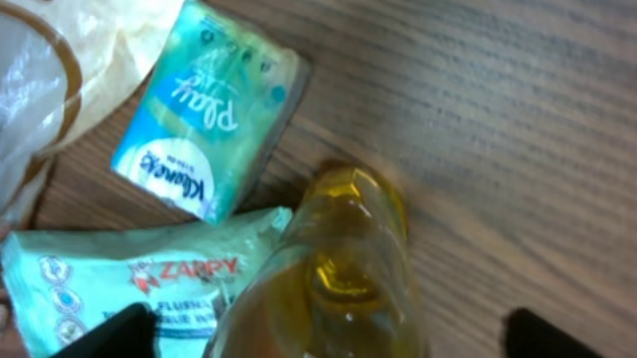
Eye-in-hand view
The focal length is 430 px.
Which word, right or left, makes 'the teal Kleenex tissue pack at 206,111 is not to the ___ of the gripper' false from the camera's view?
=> left
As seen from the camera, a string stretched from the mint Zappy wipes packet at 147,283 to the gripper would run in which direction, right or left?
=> right
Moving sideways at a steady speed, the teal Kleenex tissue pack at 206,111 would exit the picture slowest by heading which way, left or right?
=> right
